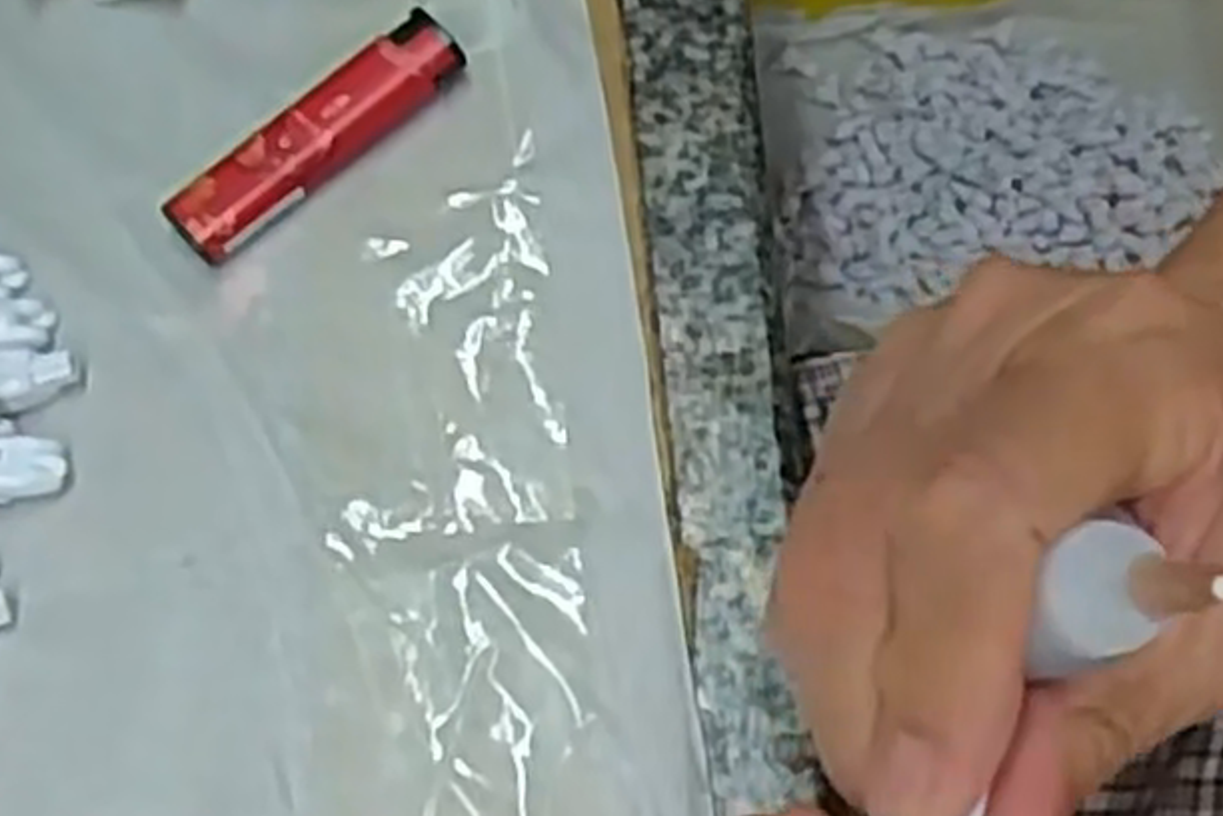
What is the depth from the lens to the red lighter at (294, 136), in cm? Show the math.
Edges: (185, 240), (450, 34)
Real size across the view ≈ 7.7 cm
Size in pixels = sqrt((450 - 185)^2 + (240 - 34)^2) = 336 px
Focal length ≈ 1470 px
Depth = focal length * real size / size in pixels = 1470 * 7.7 / 336 = 33.7 cm
